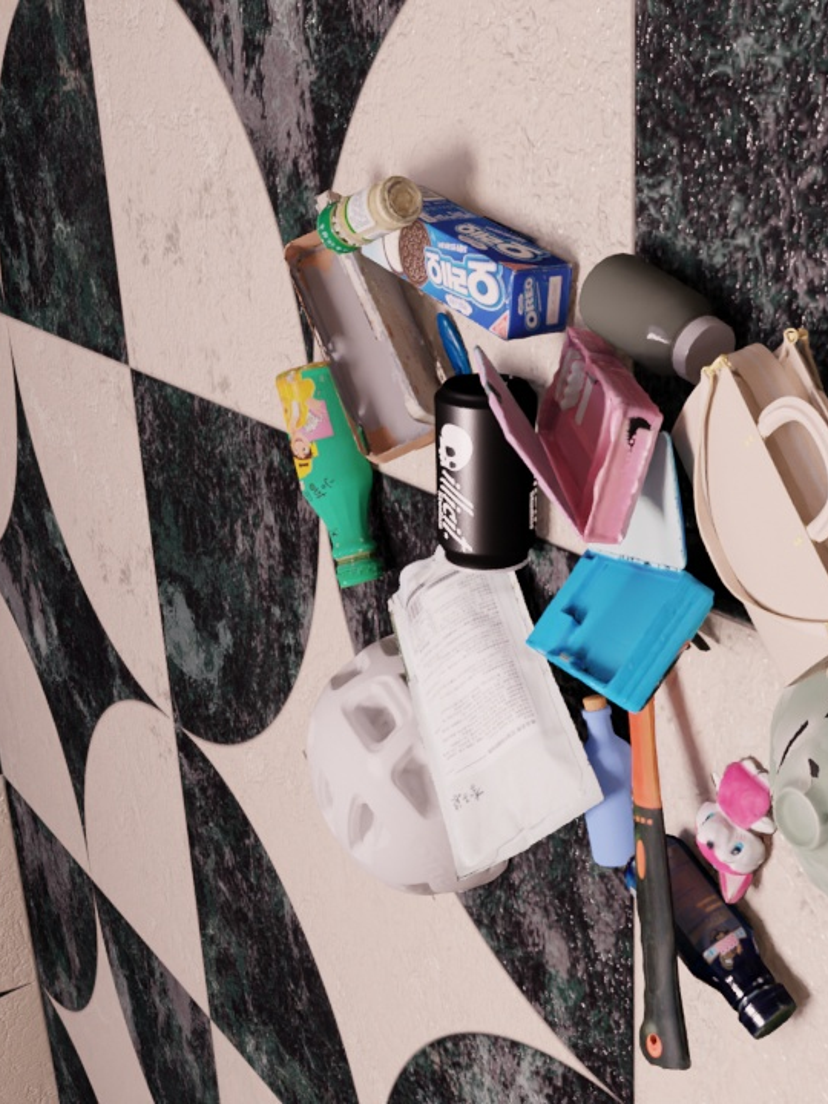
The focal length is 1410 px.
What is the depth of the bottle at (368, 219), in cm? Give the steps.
Edge pixels: (315, 228), (422, 200)
True span ~ 8.6 cm
Apparent span = sqrt((422 - 315)**2 + (228 - 200)**2) = 111 px
Distance from the camera = focal length * true span / apparent span = 1410 * 8.6 / 111 = 109.2 cm
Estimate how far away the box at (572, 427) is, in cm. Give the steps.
Edge pixels: (477, 349), (620, 542)
True span ~ 15.7 cm
Apparent span = sqrt((620 - 477)**2 + (542 - 349)**2) = 240 px
Distance from the camera = focal length * true span / apparent span = 1410 * 15.7 / 240 = 92.2 cm
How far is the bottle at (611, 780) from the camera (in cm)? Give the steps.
Edge pixels: (604, 699), (607, 869)
True span ~ 13.3 cm
Apparent span = sqrt((607 - 604)**2 + (869 - 699)**2) = 170 px
Distance from the camera = focal length * true span / apparent span = 1410 * 13.3 / 170 = 110.3 cm
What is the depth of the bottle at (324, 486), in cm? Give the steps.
Edge pixels: (301, 365), (368, 581)
True span ~ 21.4 cm
Apparent span = sqrt((368 - 301)**2 + (581 - 365)**2) = 226 px
Distance from the camera = focal length * true span / apparent span = 1410 * 21.4 / 226 = 133.5 cm
